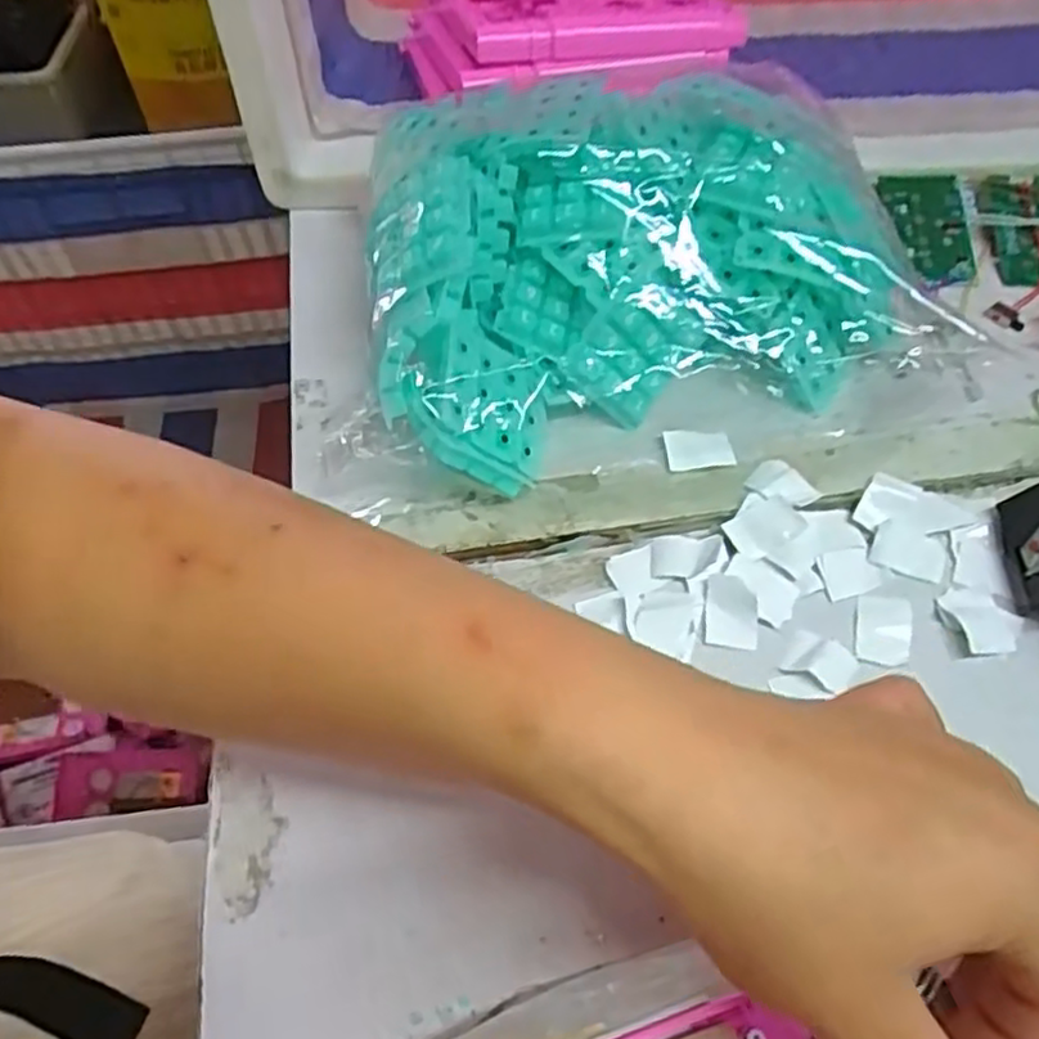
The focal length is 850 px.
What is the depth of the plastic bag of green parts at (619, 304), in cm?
38.8
